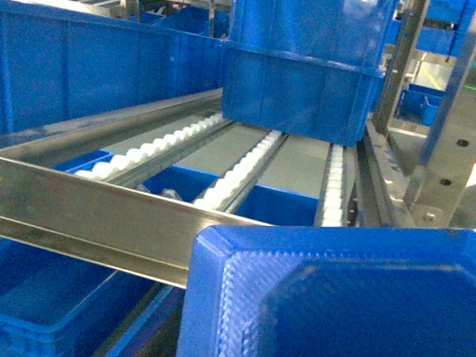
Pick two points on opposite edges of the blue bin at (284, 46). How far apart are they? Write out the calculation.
Real size ≈ 31.5 cm
Edges: (230, 35), (378, 65)
Size in the image = √((378 - 230)² + (65 - 35)²) = 151 px
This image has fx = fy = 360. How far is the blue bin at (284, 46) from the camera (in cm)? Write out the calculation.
Depth = focal length · real size / size in the image = 360 · 31.5 / 151 = 75.1 cm
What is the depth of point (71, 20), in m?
0.496
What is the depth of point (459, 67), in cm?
36.7
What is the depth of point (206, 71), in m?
1.016
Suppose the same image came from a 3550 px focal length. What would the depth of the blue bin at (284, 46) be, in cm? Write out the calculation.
Depth = focal length · real size / size in the image = 3550 · 31.5 / 151 = 740.6 cm
